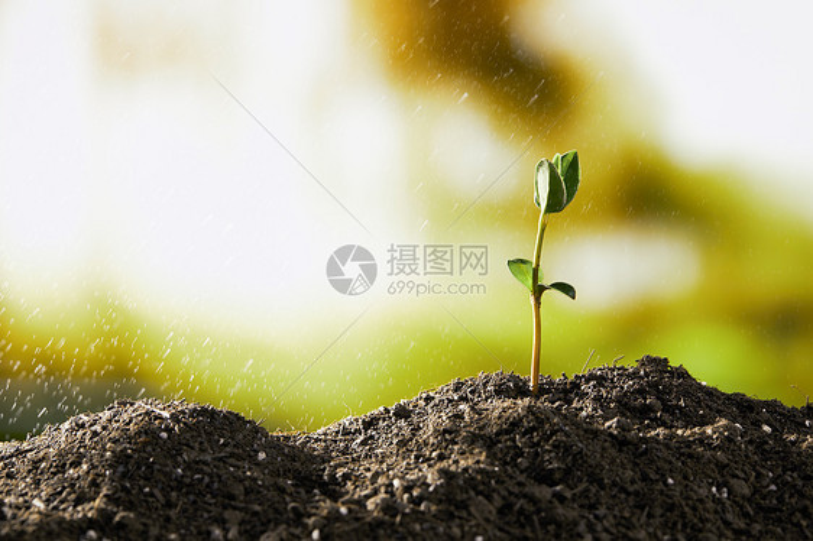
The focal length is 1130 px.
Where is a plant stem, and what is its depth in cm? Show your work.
Pixel: (537, 304)
Endpoints: (534, 394), (540, 213)
Apparent size = √((540 − 534)² + (394 − 213)²) = 181 px
True size ≈ 7.7 cm
Distance from the camera = focal length × true size ÷ apparent size = 1130 × 7.7 ÷ 181 = 48.1 cm
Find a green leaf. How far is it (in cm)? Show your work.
Pixel: (569, 174)
Endpoints: (567, 152), (569, 203)
Apparent size = √((569 − 567)² + (203 − 152)²) = 51 px
True size ≈ 2.2 cm
Distance from the camera = focal length × true size ÷ apparent size = 1130 × 2.2 ÷ 51 = 48.7 cm
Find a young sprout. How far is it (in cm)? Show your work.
Pixel: (548, 203)
Endpoints: (531, 391), (557, 154)
Apparent size = √((557 − 531)² + (391 − 154)²) = 238 px
True size ≈ 10.2 cm
Distance from the camera = focal length × true size ÷ apparent size = 1130 × 10.2 ÷ 238 = 48.4 cm
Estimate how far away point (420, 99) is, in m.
0.646
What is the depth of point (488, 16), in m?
0.644
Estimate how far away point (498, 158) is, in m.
0.639
